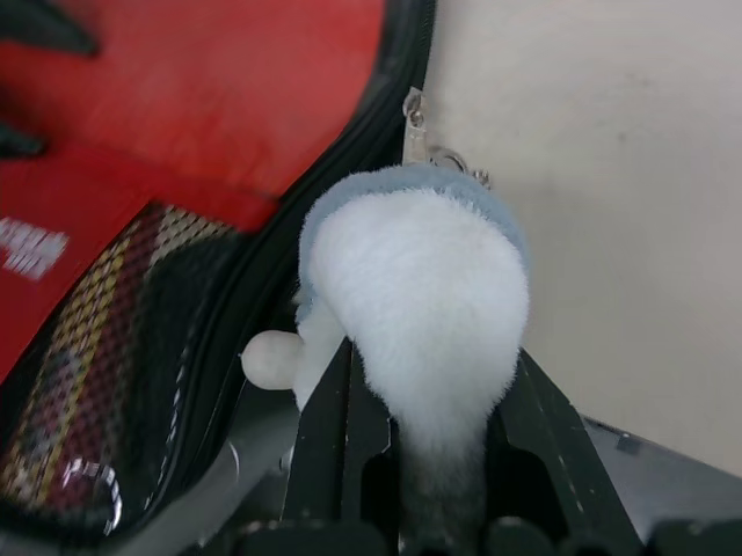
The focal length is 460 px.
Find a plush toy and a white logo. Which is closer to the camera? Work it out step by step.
Plush toy: at (413, 260), depth ≈ 6.8 cm
White logo: at (35, 248), depth ≈ 15.4 cm
Compare the depths: 6.8 < 15.4
Answer: plush toy
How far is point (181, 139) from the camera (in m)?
0.158
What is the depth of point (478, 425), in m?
0.065
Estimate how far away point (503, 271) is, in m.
0.068
